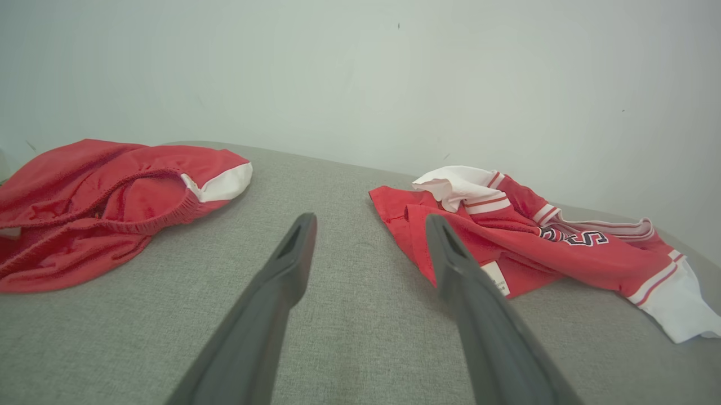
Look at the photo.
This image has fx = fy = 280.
**How far apart, point to point, are point x=453, y=155 and point x=292, y=296, in centimeters?**
66.8cm

**Between point x=543, y=57 and point x=533, y=112, what's the distance, in centimeters?**
11.6cm

**What is the depth value of point x=533, y=112, in centimeters?**
62.6cm

**From this vantage point, how far off is point x=166, y=351, in centimeters?**
18.3cm

**What depth would a depth sensor at the camera report for point x=453, y=155, in centimeters?**
67.8cm

